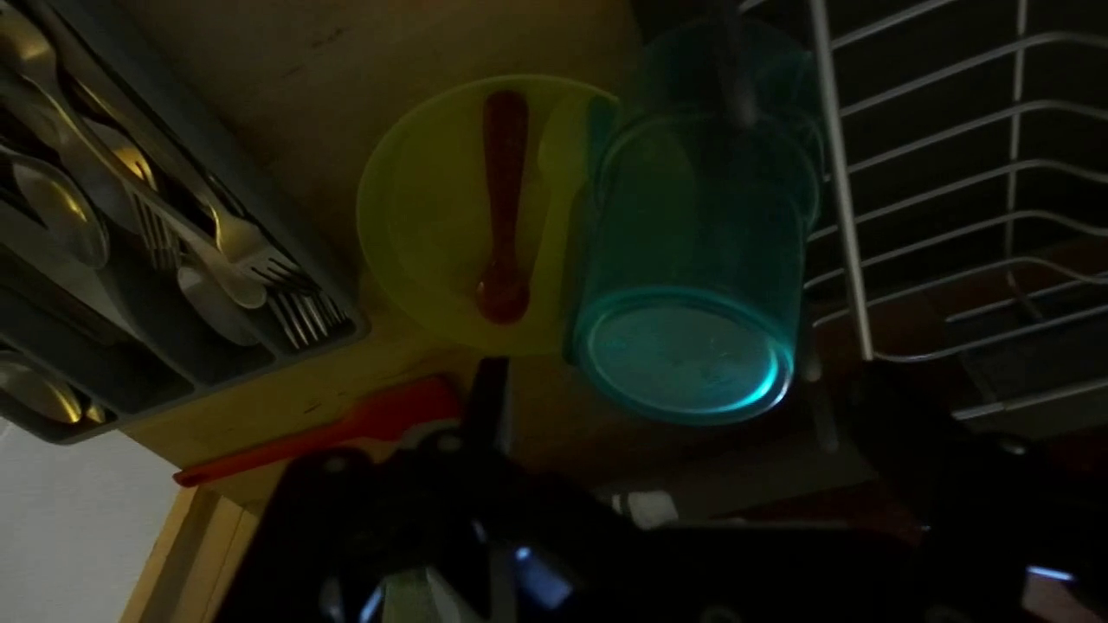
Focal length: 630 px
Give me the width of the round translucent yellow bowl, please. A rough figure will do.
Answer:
0.11 m
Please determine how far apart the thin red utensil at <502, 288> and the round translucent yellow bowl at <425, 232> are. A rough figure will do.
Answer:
0.06 m
